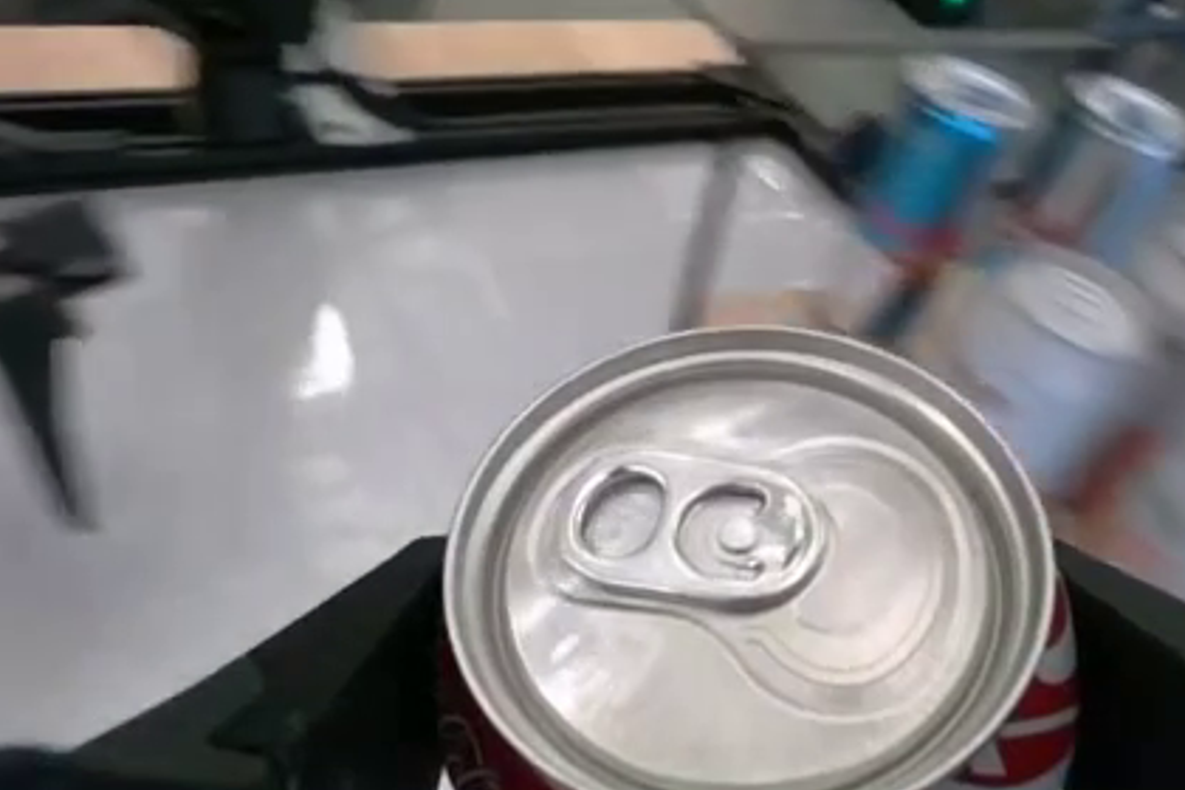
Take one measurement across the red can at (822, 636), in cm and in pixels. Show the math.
Real size ~ 5.7 cm
Edge pixels: (447, 636), (1070, 636)
Apparent size = 1070 - 447 = 623 px
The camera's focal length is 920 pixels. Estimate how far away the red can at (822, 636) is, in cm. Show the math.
Distance from the camera = focal length * real size / apparent size = 920 * 5.7 / 623 = 8.4 cm
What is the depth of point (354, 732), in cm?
7.0
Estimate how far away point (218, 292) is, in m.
0.455
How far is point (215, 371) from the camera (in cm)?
42.0
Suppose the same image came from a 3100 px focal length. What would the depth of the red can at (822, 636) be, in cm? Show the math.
Distance from the camera = focal length * real size / apparent size = 3100 * 5.7 / 623 = 28.4 cm
